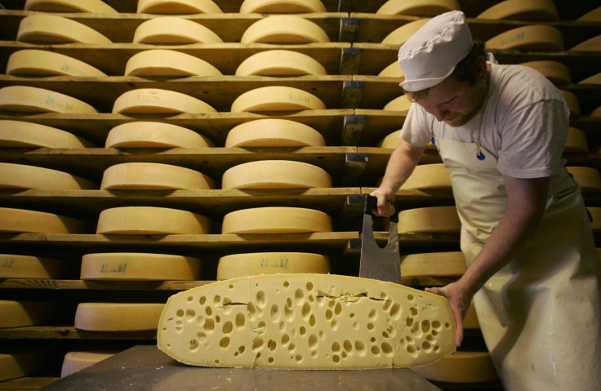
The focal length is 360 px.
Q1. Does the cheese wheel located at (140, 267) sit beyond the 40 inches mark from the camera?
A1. Yes.

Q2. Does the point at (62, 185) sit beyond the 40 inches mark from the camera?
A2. Yes.

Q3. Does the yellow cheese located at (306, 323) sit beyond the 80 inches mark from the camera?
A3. No.

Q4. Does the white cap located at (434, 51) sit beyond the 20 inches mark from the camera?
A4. Yes.

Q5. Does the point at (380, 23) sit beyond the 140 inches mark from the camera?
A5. No.

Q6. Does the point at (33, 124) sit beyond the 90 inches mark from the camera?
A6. No.

